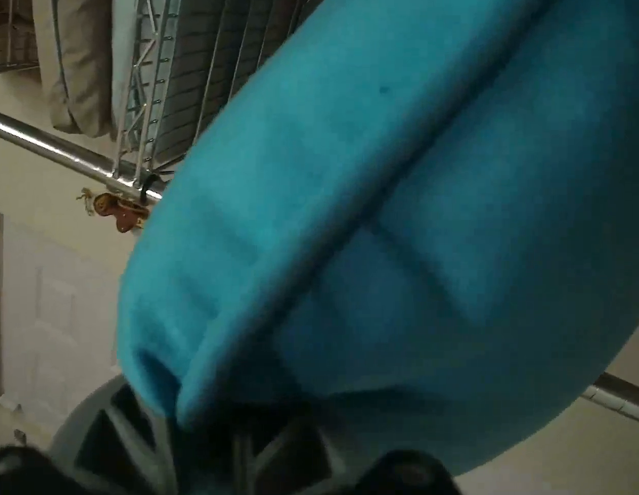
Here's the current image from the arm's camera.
Question: Need depth of the point at [323, 192] from the camera. A rough figure will do. Don't use digits.
Answer: three inches

Question: Depth of the point at [206, 181] from the viewer? A rough figure will do. Don't use digits.
Answer: four inches

Question: Order the point at [49, 255] and the point at [160, 390] by distance to the camera: which is closest?
Answer: the point at [160, 390]

Question: What distance separates the point at [234, 75] from the camera? A rough figure will do. Don't use digits.
Answer: twenty-four inches

Question: How far back from the lens is the point at [507, 475]? A rough figure will do. Don't use digits.
Answer: forty-four inches

Question: Given 2 inches, is the point at [276, 335] nearer the camera than that?
Answer: no

